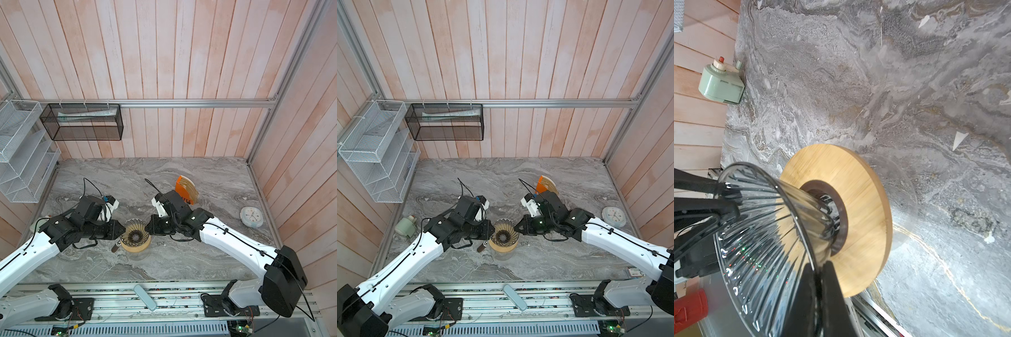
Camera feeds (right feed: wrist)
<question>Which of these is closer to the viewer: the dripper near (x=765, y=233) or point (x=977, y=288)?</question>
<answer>the dripper near (x=765, y=233)</answer>
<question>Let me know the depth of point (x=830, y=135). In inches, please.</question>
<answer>about 12.0 inches</answer>
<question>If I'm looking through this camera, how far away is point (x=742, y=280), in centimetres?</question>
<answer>about 13.8 centimetres</answer>
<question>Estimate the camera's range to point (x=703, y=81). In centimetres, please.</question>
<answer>about 38.9 centimetres</answer>
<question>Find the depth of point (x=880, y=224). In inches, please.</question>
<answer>about 5.2 inches</answer>
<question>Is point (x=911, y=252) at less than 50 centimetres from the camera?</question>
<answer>yes</answer>
